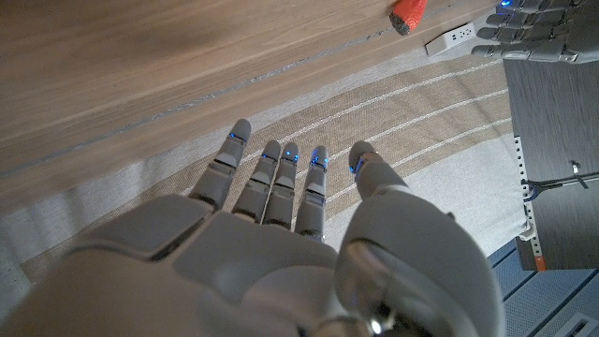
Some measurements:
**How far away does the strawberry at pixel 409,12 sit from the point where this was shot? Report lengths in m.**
Maybe 0.299 m.

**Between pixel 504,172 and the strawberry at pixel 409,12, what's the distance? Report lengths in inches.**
Close to 36.2 in.

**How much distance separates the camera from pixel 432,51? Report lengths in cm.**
It's roughly 74.3 cm from the lens.

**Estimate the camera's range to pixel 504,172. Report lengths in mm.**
Depth: 870 mm.

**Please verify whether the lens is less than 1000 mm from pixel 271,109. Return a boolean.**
True

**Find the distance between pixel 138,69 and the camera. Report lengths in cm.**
Maybe 19.0 cm.

